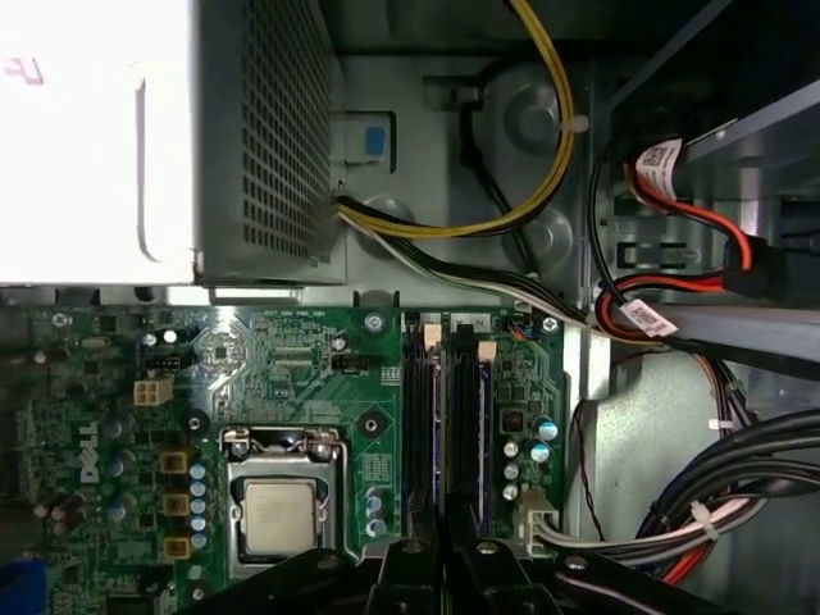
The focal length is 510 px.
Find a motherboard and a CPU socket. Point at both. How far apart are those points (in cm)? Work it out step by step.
Motherboard: pixel (203, 445), depth: about 21.4 cm
CPU socket: pixel (286, 506), depth: about 21.0 cm
Gap in the image plane: about 4.4 cm
Depth gap = 21.4 - 21.0 = 0.4 cm
Distance = sqrt(gap in the image plane^2 + depth gap^2) = sqrt(4.4^2 + 0.4^2) = 4.4 cm
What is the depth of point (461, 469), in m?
0.205
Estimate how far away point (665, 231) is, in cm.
21.3
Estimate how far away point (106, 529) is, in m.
0.217
